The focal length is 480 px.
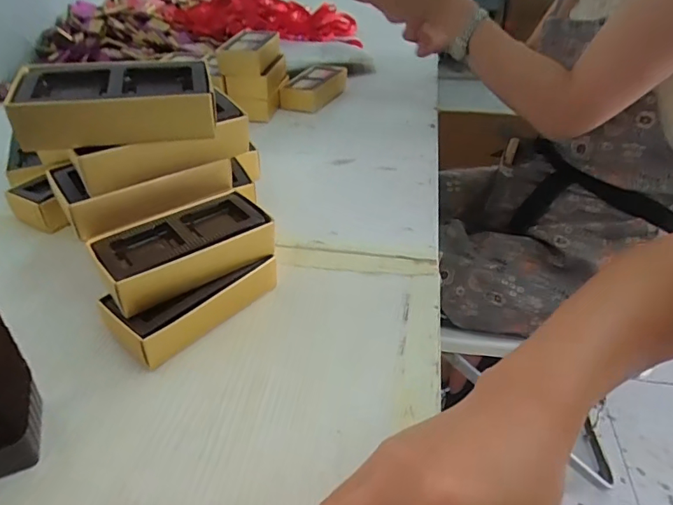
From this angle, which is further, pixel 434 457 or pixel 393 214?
pixel 393 214

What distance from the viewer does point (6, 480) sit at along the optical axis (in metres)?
0.26

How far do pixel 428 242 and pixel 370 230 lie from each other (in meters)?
0.07

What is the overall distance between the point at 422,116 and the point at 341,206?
24.0cm

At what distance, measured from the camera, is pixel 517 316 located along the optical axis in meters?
0.71

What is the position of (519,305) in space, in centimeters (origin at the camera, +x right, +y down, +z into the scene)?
(26.4, 7.7, 70.4)

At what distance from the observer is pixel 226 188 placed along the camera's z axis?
0.37 metres

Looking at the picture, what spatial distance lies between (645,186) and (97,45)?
2.935ft

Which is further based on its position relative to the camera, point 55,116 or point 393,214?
point 393,214

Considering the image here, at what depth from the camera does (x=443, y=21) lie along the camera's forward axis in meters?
0.66

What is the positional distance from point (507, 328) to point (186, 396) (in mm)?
557

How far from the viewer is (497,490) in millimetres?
180

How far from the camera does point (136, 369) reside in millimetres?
318

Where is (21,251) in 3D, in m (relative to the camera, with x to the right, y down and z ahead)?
(-0.280, -0.001, 0.425)

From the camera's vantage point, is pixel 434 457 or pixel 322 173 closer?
pixel 434 457

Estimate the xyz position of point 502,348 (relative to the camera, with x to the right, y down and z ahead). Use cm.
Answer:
(25.4, 14.6, 74.7)

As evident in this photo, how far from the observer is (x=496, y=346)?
2.460 feet

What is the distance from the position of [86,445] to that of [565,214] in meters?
0.68

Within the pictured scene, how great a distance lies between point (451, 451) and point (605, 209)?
24.46 inches

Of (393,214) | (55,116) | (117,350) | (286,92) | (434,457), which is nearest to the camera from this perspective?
(434,457)

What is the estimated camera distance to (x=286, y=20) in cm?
94.1

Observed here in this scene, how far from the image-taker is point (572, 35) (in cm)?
66.4

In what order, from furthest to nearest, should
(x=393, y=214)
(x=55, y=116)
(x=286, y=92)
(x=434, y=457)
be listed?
(x=286, y=92) > (x=393, y=214) > (x=55, y=116) > (x=434, y=457)
